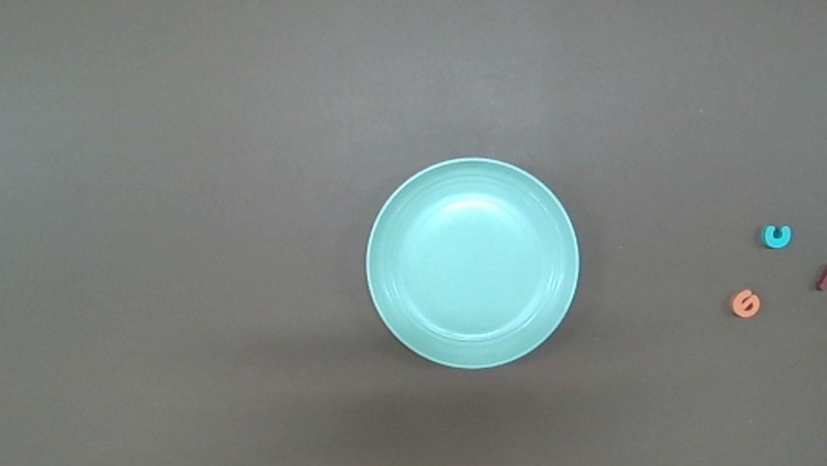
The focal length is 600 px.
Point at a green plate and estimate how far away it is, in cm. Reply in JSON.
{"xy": [472, 263], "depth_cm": 57.0}
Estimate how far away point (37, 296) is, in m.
0.589
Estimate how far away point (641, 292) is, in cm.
57.9
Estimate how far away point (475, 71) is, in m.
0.558
